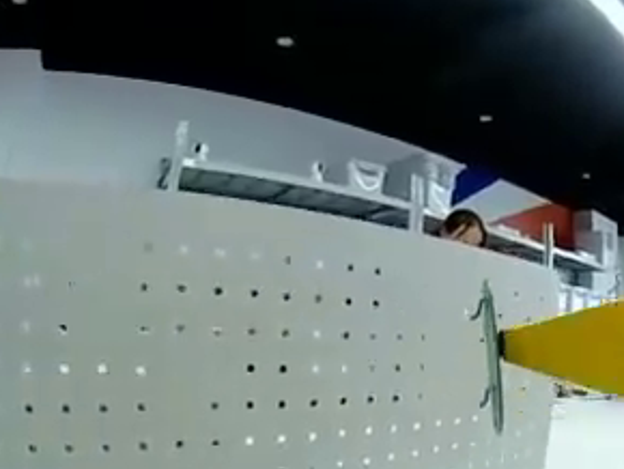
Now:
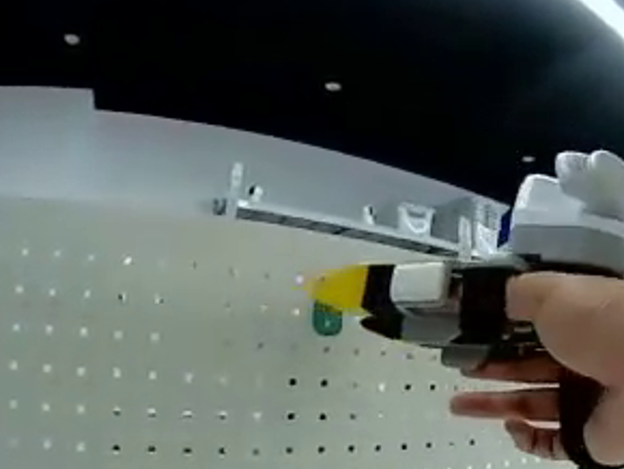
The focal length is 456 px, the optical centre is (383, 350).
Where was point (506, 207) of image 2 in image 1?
[462, 168]
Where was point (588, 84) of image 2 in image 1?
[550, 46]
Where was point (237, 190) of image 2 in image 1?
[183, 148]
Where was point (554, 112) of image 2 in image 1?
[514, 73]
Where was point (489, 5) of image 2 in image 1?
out of view
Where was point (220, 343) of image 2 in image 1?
[101, 324]
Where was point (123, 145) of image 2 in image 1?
[70, 106]
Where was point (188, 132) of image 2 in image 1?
[136, 90]
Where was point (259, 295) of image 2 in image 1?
[143, 267]
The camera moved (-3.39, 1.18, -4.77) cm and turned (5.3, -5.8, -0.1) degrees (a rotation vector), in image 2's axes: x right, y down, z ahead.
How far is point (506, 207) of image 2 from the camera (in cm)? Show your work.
Same point in image 1: (462, 168)
Lens distortion: too large to triangulate
Depth by eye ≈ 394.9 cm
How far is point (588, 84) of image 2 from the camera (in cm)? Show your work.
Same point in image 1: (550, 46)
Lens distortion: too large to triangulate
Depth by eye ≈ 230.4 cm
